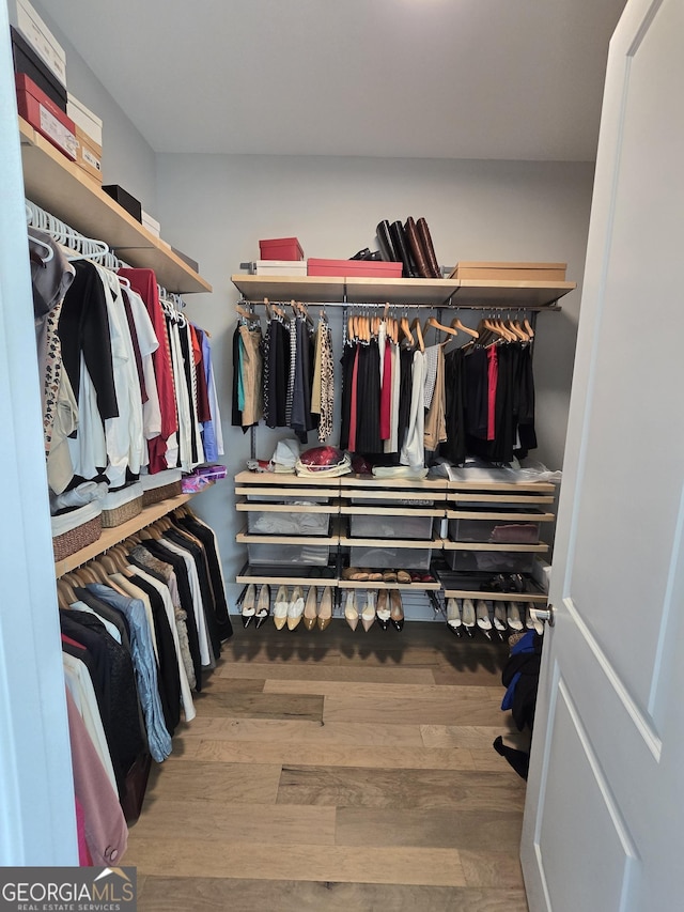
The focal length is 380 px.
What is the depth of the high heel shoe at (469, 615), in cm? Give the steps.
Edges: (468, 599), (468, 631)
Physical size parallel to the image plane ≈ 18.4 cm
Size in the image = 631 - 599 = 32 px
Distance = focal length · physical size / size in the image = 380 · 18.4 / 32 = 218.5 cm
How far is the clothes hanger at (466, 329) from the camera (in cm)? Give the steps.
Edges: (452, 320), (478, 338)
Physical size parallel to the image plane ≈ 17.8 cm
Size in the image = √((478 - 452)² + (338 - 320)²) = 32 px
Distance = focal length · physical size / size in the image = 380 · 17.8 / 32 = 211.4 cm
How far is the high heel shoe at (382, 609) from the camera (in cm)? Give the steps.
Edges: (383, 590), (383, 629)
Physical size parallel to the image plane ≈ 22.2 cm
Size in the image = 629 - 590 = 39 px
Distance = focal length · physical size / size in the image = 380 · 22.2 / 39 = 216.3 cm
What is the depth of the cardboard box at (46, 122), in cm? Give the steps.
Edges: (17, 73), (75, 160)
Physical size parallel to the image plane ≈ 26.5 cm
Size in the image = √((75 - 17)² + (160 - 73)²) = 105 px
Distance = focal length · physical size / size in the image = 380 · 26.5 / 105 = 95.9 cm
